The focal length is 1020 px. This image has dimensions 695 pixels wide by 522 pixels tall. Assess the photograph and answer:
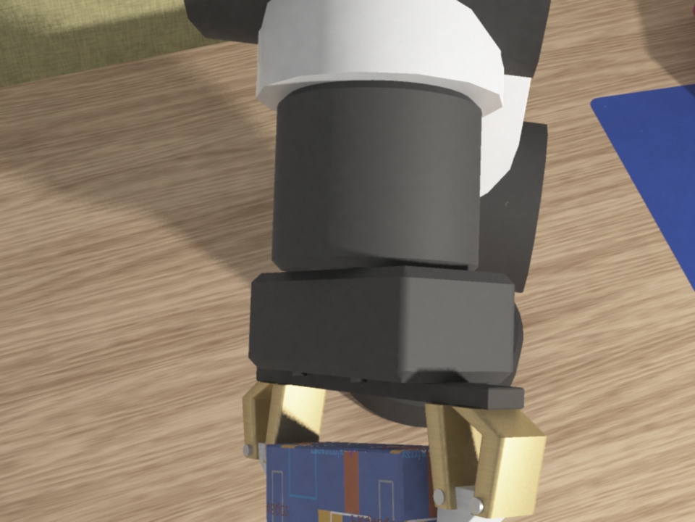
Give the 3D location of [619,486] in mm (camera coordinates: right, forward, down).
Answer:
(185, 696, 154)

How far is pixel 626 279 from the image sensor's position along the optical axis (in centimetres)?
81.5

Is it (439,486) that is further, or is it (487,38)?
(487,38)

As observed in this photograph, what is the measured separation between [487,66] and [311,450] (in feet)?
0.44

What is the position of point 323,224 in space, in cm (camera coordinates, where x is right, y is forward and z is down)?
(-0.7, 30.7, -1.1)

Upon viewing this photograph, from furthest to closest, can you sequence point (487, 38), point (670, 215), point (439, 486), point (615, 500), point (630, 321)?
point (670, 215) > point (630, 321) > point (615, 500) > point (487, 38) > point (439, 486)

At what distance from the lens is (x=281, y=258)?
0.32m

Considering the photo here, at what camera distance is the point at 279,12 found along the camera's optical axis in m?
0.32

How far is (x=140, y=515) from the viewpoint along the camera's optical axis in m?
0.68

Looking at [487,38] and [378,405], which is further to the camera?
[378,405]

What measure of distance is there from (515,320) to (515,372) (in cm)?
3.8

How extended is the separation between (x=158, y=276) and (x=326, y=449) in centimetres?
50.8

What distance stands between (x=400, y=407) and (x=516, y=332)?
0.338 ft

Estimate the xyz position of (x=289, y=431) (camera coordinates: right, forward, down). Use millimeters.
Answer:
(-21, 365, 61)

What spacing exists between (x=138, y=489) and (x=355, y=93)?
46.0cm

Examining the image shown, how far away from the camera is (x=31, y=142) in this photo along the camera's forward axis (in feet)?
2.99

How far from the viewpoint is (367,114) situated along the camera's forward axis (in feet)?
1.00

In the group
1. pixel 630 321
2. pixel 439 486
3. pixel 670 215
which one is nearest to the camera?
pixel 439 486

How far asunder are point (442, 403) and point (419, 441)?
0.43m

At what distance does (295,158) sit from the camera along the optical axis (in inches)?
12.45

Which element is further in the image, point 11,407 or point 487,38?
point 11,407

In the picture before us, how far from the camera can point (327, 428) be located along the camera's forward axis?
0.72m

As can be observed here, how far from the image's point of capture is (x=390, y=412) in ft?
2.35
